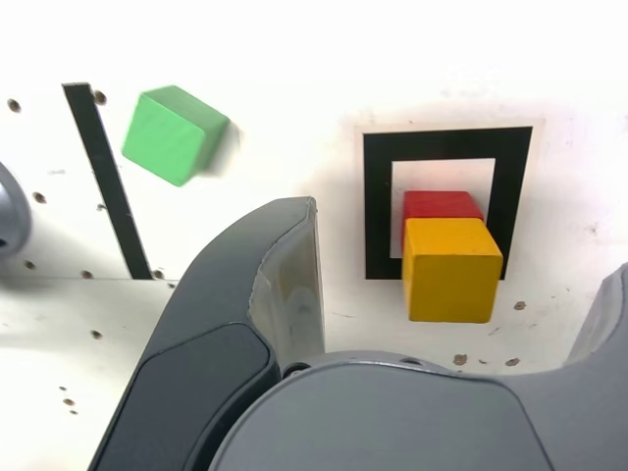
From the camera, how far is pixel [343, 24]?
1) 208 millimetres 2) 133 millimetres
1
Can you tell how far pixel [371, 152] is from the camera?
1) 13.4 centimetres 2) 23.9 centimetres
2
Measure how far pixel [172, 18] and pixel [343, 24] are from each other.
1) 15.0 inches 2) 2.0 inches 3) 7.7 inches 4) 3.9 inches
4
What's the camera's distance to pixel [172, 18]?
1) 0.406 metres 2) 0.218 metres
2
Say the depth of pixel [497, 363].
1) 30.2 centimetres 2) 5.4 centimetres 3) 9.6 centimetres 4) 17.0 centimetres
1
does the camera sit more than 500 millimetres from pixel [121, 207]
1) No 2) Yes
1
